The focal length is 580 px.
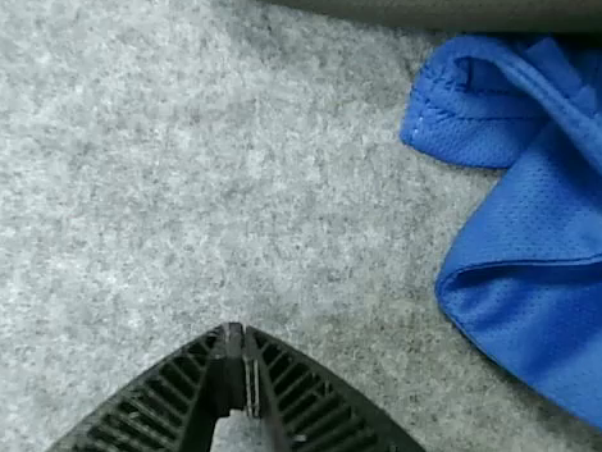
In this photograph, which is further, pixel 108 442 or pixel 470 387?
pixel 470 387

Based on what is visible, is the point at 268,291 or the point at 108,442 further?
the point at 268,291

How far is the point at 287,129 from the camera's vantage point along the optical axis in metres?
0.139

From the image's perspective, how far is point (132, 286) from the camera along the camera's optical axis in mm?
133

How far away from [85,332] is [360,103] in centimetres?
8.4

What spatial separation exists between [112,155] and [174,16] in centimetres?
3.7

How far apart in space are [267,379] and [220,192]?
52 millimetres

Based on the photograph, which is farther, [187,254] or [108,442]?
[187,254]

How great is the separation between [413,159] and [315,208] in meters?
0.025

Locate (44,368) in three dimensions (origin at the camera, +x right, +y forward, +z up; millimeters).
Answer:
(-59, 131, -33)

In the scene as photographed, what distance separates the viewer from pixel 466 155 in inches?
5.44

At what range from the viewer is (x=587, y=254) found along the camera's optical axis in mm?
126

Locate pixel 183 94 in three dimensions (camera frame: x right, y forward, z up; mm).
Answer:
(-28, 139, 31)

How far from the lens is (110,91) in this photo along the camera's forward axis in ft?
0.454

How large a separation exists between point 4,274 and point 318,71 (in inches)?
3.47

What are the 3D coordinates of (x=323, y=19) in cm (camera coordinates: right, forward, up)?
(0.5, 14.2, 4.9)

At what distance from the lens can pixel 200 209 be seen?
136 mm

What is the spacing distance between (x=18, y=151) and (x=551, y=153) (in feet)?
0.401

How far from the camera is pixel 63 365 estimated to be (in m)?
0.131

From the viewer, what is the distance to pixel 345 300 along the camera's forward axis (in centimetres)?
13.4

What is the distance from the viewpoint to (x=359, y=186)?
13.8 centimetres
